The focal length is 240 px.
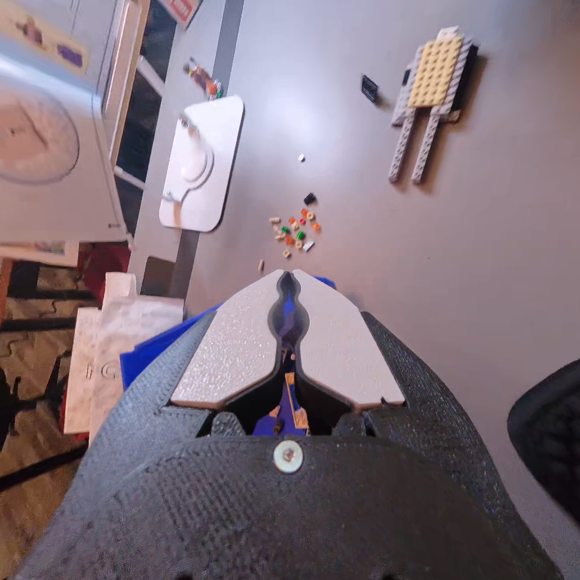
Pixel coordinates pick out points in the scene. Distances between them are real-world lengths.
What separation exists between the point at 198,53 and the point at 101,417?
645mm

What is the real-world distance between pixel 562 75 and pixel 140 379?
380 mm

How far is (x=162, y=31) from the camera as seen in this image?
5.719 ft

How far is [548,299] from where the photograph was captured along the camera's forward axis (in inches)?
8.13

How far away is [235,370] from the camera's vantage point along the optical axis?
72 millimetres

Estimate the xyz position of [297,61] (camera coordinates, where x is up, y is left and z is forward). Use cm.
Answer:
(32.8, -1.0, 34.9)

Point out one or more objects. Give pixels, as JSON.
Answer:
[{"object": "blue bin", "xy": [147, 361]}]

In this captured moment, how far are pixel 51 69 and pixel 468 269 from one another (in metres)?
0.448

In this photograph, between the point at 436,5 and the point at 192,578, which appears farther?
the point at 436,5

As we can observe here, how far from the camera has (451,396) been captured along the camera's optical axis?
66mm

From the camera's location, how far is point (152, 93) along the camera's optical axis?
1814 mm

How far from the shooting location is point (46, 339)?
8.199 ft

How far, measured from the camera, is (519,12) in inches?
9.03

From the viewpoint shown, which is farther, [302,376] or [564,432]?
[564,432]

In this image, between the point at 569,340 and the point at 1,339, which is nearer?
the point at 569,340

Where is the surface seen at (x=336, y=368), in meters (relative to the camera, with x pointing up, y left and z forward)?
(-0.024, -0.014, 0.073)

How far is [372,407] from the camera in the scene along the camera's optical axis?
6.3 cm

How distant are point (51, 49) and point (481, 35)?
0.421 m
